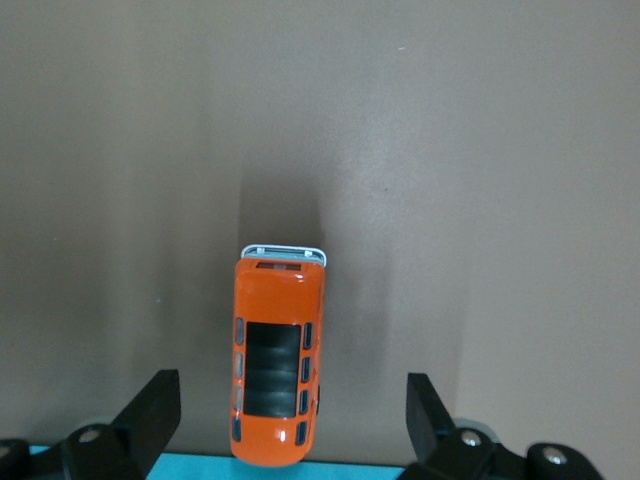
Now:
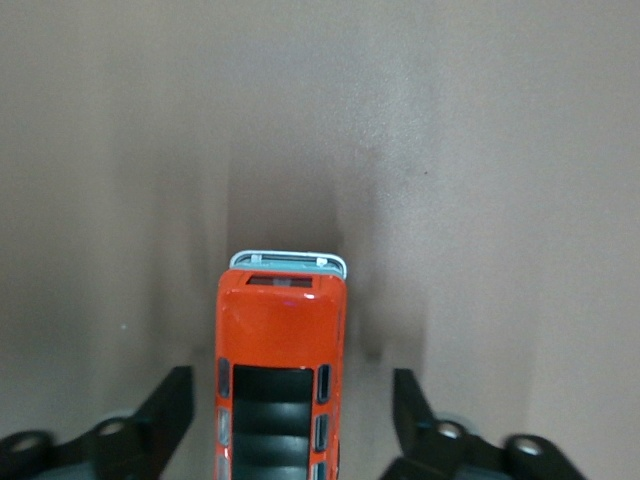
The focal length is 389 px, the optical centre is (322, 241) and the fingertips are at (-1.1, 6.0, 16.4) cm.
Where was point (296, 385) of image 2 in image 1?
[289, 336]
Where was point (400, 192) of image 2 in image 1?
[367, 203]
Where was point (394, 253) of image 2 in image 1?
[362, 247]
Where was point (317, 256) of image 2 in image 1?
[305, 249]
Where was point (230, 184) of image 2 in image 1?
[240, 195]
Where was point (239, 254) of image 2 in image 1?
[248, 247]
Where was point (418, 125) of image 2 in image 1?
[381, 154]
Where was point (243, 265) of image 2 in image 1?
[251, 255]
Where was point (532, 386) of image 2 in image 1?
[463, 348]
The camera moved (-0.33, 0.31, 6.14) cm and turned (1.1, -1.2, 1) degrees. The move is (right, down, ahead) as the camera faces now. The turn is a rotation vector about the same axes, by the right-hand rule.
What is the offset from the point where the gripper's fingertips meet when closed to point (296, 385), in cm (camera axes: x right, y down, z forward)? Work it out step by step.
In image 1: (289, 336)
Lens distortion: small
With the camera's turn undone = (289, 336) rotated by (-1.1, 1.2, -1) degrees = (299, 344)
Parallax in y = 344 − 385 = -41 px
Pixels from centre = 344 − 241 = 103 px
Depth = (focal length × move down − pixels from centre × move ahead) / parallax = (389 × 0.31 − 103 × 6.14) / (-41) = (120.59 − 632.42) / (-41) = -511.83 / (-41) = 12.5 cm
Right of the camera = (x − centre x) × depth / focal length = (296 − 322) × 12.5 / 389 = -0.8 cm
Down from the camera = (y − centre y) × depth / focal length = (385 − 241) × 12.5 / 389 = 4.6 cm
From the fingertips = (right, down, depth) − fingertips = (-0.8, 4.6, 12.5) − (-1.1, 6.0, 16.4) = (0.3, -1.4, -3.9) cm
Between the fingers? maybe
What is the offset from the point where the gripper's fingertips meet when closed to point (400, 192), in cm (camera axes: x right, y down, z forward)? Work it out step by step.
In image 1: (367, 203)
Lens distortion: small
With the camera's turn undone = (367, 203) rotated by (-1.1, 1.2, -1) degrees = (375, 210)
Parallax in x = 375 − 400 = -25 px
Pixels from centre = 375 − 322 = 53 px
Depth = (focal length × move right − pixels from centre × move ahead) / parallax = (389 × (-0.33) − 53 × 6.14) / (-25) = (-128.37 − 325.42) / (-25) = -453.79 / (-25) = 18.2 cm
Right of the camera = (x − centre x) × depth / focal length = (400 − 322) × 18.2 / 389 = 3.6 cm
Down from the camera = (y − centre y) × depth / focal length = (192 − 241) × 18.2 / 389 = -2.3 cm
From the fingertips = (right, down, depth) − fingertips = (3.6, -2.3, 18.2) − (-1.1, 6.0, 16.4) = (4.7, -8.3, 1.8) cm
Between the fingers? no
